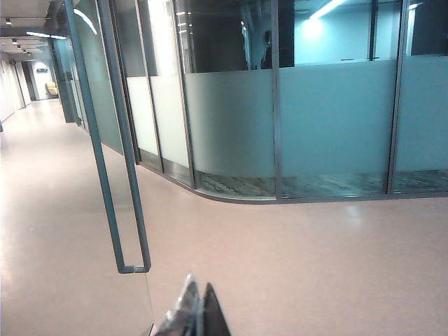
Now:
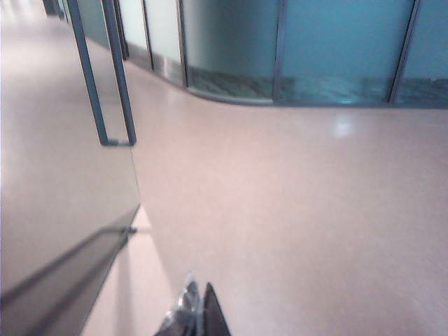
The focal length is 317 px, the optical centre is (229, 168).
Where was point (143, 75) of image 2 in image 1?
[154, 177]
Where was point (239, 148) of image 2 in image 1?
[247, 252]
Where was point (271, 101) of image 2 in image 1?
[275, 198]
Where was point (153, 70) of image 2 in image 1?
[164, 173]
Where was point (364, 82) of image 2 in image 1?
[360, 176]
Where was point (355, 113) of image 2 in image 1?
[357, 205]
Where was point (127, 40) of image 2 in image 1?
[139, 146]
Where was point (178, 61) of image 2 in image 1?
[186, 166]
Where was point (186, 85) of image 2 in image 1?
[194, 187]
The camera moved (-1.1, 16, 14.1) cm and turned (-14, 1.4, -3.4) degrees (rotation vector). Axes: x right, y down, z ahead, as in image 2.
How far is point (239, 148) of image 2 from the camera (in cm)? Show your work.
In image 1: (247, 252)
Lens distortion: small
Corrected for the turn = (247, 252) rotated by (14, -1.4, 3.4) degrees = (236, 173)
Parallax in y = 173 − 148 = 25 px
Pixels from centre = 173 − 168 = 5 px
Depth = (focal length × move down − pixels from centre × move ahead) / parallax = (317 × 16 − 5 × 14.1) / 25 = (5072 − 70.5) / 25 = 5001.5 / 25 = 200.1 cm
